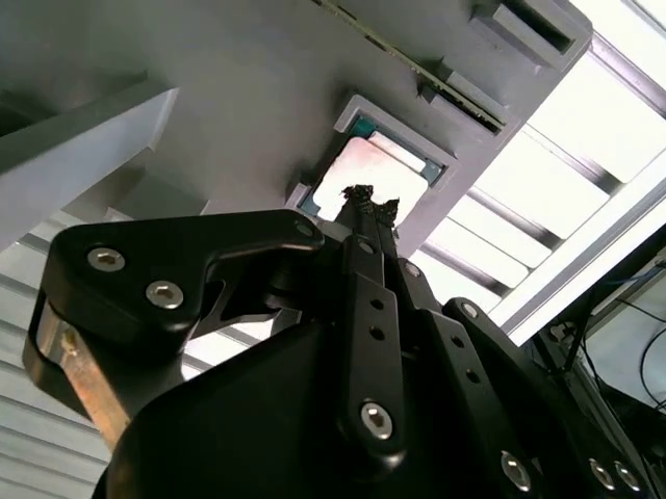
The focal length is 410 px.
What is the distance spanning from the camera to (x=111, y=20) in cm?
17.1

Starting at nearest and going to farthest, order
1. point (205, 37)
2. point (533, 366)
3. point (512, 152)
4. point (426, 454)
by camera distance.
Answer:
point (426, 454) < point (533, 366) < point (205, 37) < point (512, 152)

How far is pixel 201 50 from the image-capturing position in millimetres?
176

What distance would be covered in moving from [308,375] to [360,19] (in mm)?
151

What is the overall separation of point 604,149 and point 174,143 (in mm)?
209

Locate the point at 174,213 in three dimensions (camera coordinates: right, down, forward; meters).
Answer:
(-0.074, -0.016, 0.194)

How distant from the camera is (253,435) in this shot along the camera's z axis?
0.197 feet

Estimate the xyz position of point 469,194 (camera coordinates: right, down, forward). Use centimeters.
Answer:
(7.2, -2.7, 21.5)

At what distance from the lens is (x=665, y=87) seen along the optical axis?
186 mm

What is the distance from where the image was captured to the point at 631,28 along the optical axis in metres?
0.17

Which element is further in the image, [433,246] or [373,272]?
[433,246]

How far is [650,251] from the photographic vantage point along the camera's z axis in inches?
37.66

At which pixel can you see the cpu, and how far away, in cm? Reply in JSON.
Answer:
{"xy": [382, 164], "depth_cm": 18.5}

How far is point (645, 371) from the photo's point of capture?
1.25 meters

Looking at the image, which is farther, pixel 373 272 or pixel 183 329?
pixel 373 272

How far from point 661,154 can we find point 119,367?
24.7 centimetres

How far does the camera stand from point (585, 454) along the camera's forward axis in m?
0.08

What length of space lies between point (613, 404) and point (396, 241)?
1.69m
